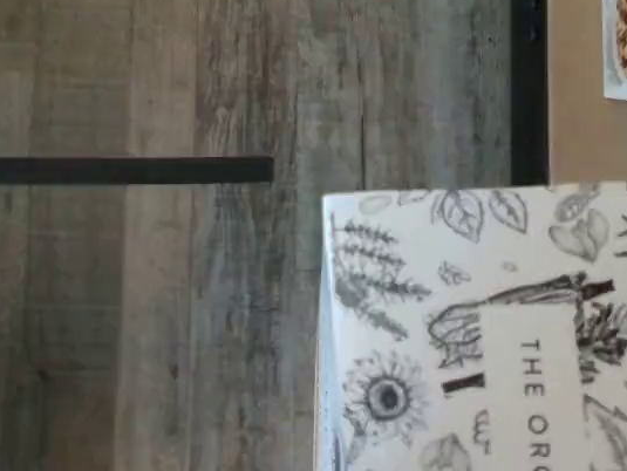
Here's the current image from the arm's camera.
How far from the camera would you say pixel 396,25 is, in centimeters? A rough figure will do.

52

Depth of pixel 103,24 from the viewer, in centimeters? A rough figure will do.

51

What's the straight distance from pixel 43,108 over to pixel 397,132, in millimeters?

250

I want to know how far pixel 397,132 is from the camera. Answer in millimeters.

505

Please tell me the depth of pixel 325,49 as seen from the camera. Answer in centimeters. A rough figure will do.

51

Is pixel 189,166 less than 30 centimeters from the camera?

No

